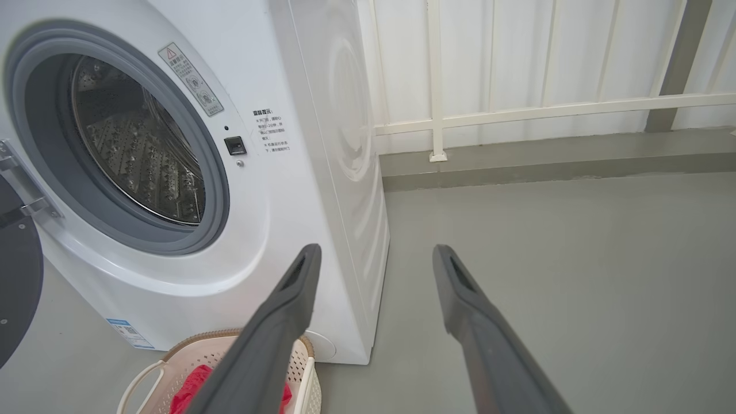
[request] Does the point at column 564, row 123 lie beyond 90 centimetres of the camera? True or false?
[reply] True
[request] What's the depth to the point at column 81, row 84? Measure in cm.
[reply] 43.4
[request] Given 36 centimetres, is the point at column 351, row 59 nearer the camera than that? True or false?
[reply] False
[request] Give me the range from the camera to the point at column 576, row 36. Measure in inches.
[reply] 37.5
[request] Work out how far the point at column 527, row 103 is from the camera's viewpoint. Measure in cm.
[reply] 109.7
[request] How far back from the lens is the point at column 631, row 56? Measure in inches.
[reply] 37.6
